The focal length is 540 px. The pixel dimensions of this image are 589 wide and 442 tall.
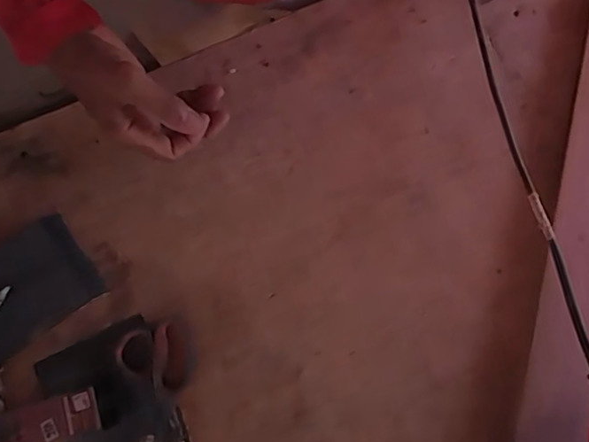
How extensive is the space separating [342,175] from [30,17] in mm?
301

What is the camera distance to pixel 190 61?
595mm

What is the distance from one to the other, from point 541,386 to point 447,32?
369 mm

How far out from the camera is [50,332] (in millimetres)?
540

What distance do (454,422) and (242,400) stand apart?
0.195m

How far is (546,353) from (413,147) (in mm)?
233

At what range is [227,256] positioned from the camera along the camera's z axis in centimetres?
54.7

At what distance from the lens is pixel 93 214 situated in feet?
1.872

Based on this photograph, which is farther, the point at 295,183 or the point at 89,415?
the point at 295,183

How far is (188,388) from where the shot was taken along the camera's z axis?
517mm

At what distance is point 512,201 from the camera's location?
1.701 ft

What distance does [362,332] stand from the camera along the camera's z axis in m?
0.514

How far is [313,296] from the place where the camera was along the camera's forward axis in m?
0.526

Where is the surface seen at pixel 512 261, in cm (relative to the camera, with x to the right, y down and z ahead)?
(21.0, 3.9, 50.7)

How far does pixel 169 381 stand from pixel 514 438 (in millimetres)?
316

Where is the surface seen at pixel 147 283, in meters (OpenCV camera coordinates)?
(-0.141, 0.060, 0.543)

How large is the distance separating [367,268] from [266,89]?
21.9 centimetres

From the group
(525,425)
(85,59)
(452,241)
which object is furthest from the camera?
(452,241)

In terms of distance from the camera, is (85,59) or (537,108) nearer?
(85,59)

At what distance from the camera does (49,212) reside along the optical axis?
571 mm

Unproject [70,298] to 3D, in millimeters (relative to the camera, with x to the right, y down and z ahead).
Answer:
(-210, 73, 535)

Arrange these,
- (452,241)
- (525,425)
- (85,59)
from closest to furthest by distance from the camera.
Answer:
(85,59)
(525,425)
(452,241)
